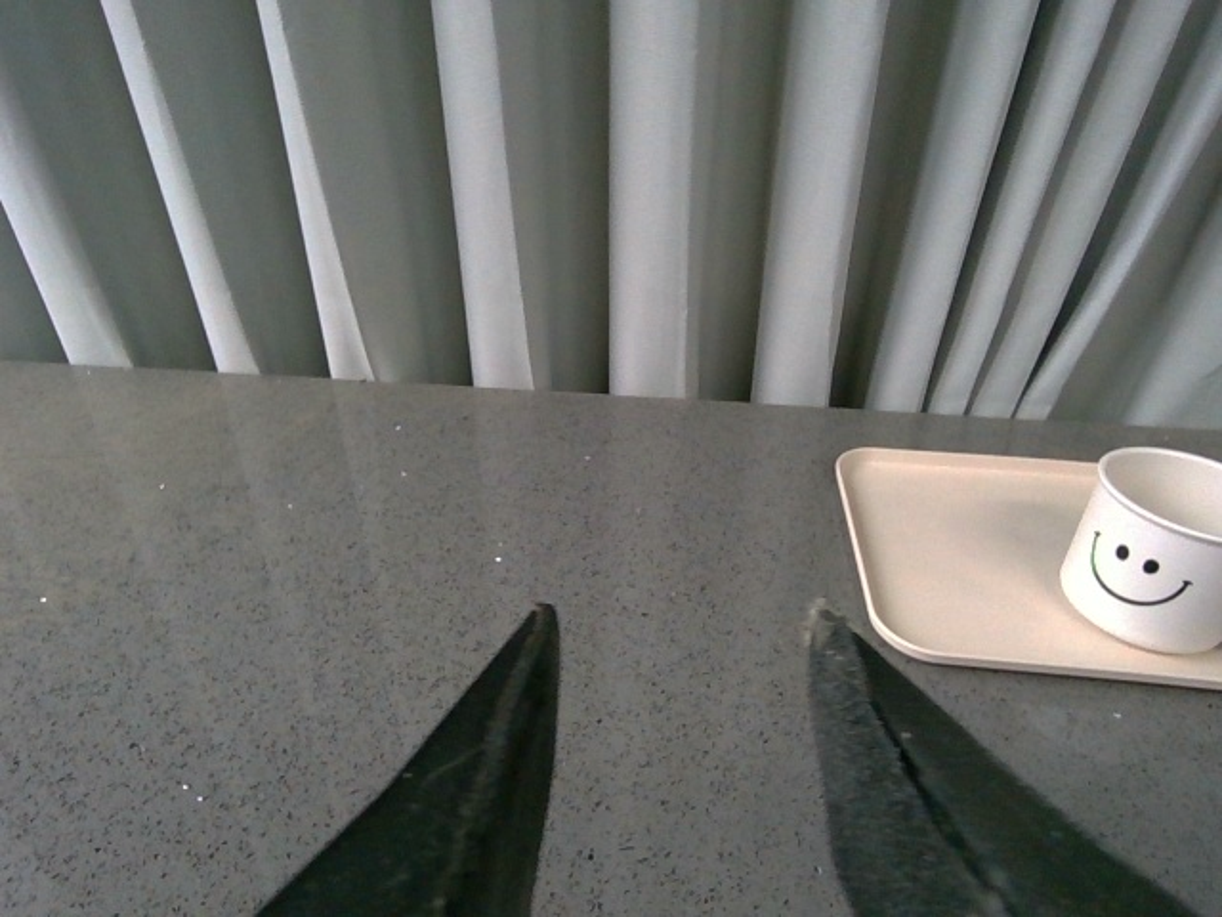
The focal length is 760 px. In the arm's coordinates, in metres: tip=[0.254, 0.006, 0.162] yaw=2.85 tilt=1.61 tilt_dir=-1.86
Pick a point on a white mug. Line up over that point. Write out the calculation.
White mug: at (1142, 562)
Going straight down, the gripper lands: below the image
Error right in the image ≈ 0.278 m
Error up in the image ≈ 0.250 m
Image right, in the arm's axes = (cos(yaw), sin(yaw)) = (cos(2.85), sin(2.85)) = (-0.958, 0.287)
Image up, in the arm's axes = (-sin(yaw), cos(yaw)) = (-0.287, -0.958)
Move = error right × image right + error up × image up = 0.278 × (-0.958, 0.287) + 0.250 × (-0.287, -0.958) = (-0.338, -0.160) m
Goal = tip + move = (0.254, 0.006) + (-0.338, -0.160) = (-0.084, -0.154) m
Length of the move = √((-0.338)² + (-0.160)²) = 0.374 m
Already lined up (within 0.02 m)? 0.374 ≥ 0.02, so no
